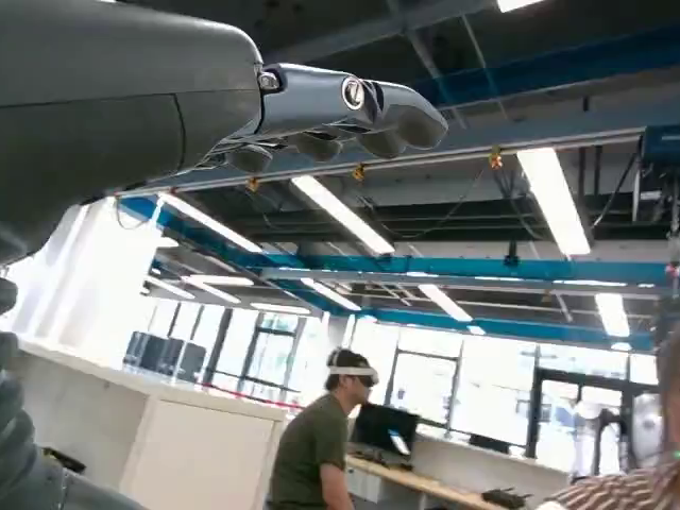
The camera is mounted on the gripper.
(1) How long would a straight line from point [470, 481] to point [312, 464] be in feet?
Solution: 3.9
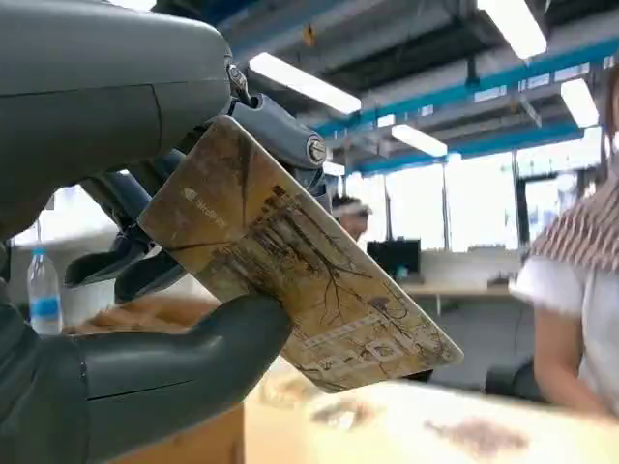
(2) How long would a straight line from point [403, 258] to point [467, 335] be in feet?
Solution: 2.2
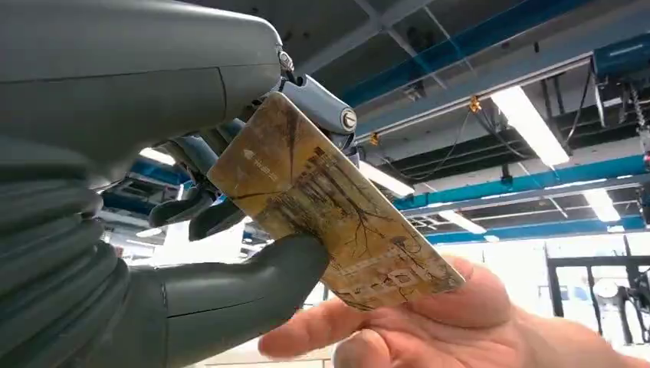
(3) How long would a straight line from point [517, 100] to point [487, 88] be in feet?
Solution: 0.7
